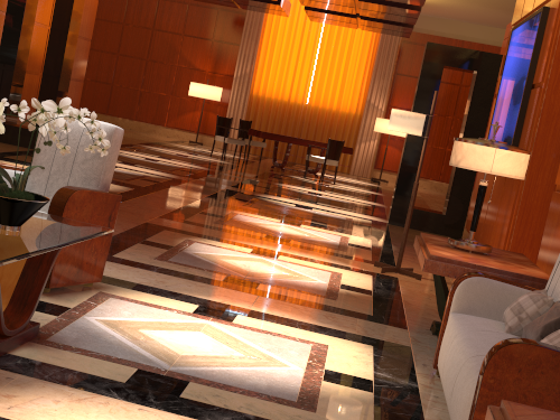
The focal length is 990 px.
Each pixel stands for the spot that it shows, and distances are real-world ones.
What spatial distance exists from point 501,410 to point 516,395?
1.07 m

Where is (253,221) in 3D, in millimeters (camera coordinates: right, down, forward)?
(-290, 121, 10831)

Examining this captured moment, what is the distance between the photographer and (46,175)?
5.82 metres

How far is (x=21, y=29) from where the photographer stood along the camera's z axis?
1398cm

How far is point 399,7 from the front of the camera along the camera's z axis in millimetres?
16877

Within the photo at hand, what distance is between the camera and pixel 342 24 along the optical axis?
2139 cm

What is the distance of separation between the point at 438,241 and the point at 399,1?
10.2 meters

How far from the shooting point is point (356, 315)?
6.69 meters

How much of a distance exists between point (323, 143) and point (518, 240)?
11.9 meters

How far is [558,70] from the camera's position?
8670mm

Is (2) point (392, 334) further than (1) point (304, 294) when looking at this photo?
No

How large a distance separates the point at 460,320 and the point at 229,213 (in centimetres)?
620

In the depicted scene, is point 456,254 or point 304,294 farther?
point 304,294

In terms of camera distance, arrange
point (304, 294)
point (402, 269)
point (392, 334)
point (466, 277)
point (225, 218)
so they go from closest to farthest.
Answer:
point (466, 277) < point (392, 334) < point (304, 294) < point (402, 269) < point (225, 218)

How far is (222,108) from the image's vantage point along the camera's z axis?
25.4m

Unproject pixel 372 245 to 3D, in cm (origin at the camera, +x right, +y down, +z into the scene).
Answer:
(98, 38, 1082)

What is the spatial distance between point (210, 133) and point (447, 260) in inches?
794

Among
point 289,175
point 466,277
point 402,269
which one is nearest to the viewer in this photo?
point 466,277

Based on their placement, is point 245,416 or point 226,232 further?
point 226,232

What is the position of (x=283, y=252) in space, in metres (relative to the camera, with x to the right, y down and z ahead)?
(0.03, 0.38, 8.91)

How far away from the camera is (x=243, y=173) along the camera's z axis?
1799 cm

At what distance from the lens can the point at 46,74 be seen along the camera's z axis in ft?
45.9

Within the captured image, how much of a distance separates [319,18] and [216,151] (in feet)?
13.8
